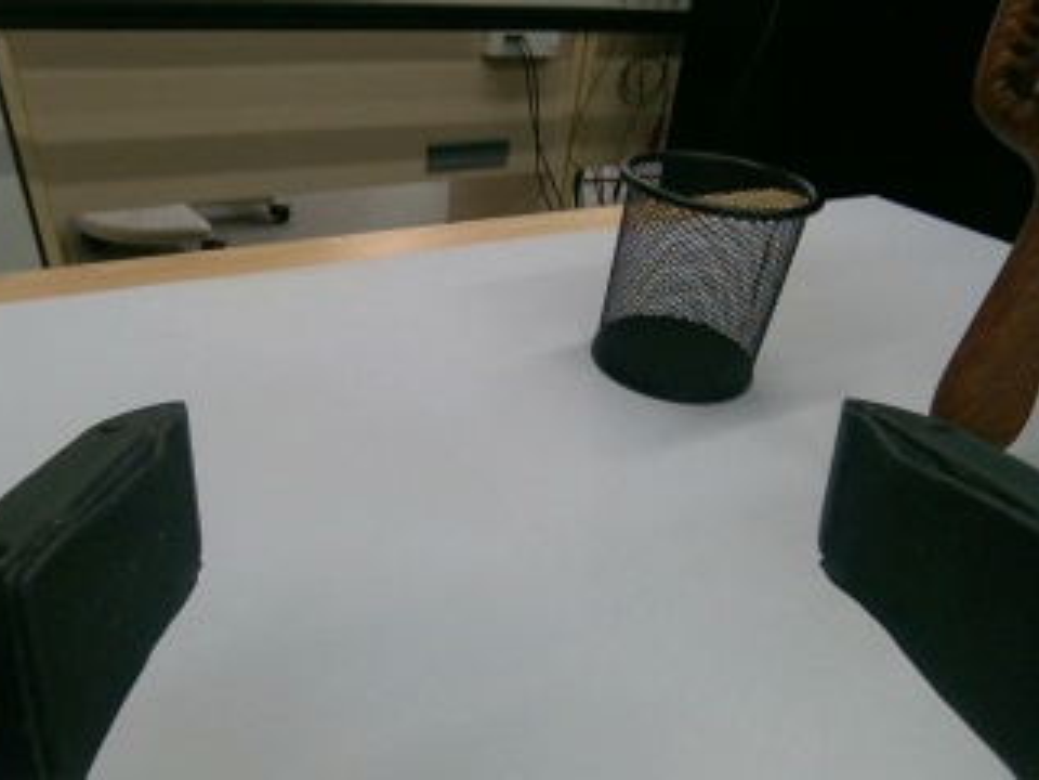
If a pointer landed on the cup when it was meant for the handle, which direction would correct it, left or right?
Right
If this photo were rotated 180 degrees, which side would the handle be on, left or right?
Left
